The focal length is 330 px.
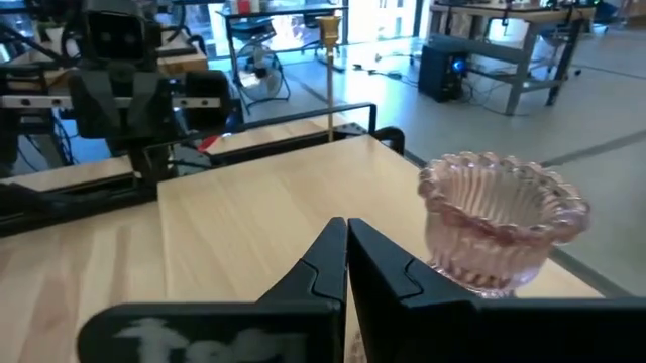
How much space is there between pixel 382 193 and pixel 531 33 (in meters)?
3.461

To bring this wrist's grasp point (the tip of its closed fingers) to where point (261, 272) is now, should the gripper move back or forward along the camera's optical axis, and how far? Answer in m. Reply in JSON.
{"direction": "forward", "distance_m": 0.067}

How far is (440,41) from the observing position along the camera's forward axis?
11.732 feet

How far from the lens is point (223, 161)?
0.552 meters

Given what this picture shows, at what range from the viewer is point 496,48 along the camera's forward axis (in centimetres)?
313.3

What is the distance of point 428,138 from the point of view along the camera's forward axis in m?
2.691

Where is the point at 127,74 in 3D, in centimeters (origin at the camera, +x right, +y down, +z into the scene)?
(-17.6, -9.7, 29.4)

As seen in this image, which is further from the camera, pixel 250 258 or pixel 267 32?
pixel 267 32

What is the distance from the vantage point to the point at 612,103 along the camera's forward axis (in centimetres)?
322.3

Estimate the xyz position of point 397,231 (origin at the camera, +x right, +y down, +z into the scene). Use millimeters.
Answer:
(47, 31, 203)

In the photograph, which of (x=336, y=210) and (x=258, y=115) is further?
(x=258, y=115)

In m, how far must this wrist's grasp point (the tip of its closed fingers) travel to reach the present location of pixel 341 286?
0.047

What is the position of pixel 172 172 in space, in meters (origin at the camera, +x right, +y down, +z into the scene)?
(-0.226, -0.012, 0.492)

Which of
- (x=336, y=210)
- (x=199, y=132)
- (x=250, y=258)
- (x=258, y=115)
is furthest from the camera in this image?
(x=258, y=115)

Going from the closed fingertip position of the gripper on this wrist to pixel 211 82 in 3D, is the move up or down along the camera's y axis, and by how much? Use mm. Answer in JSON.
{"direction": "up", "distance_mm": 115}

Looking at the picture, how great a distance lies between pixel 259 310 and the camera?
0.034m

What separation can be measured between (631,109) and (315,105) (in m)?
3.007

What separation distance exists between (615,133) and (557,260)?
1875mm

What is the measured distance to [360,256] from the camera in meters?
0.085

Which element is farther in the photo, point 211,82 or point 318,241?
point 211,82

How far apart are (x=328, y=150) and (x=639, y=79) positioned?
5062 millimetres

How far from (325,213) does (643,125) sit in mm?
3757

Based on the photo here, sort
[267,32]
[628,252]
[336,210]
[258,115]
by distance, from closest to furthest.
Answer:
[336,210] → [628,252] → [258,115] → [267,32]

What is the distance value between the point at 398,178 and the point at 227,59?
149.63 inches

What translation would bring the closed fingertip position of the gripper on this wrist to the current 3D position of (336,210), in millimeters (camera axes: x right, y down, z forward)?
(0, 1, 114)

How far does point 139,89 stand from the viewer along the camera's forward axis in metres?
0.280

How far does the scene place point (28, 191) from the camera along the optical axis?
428 millimetres
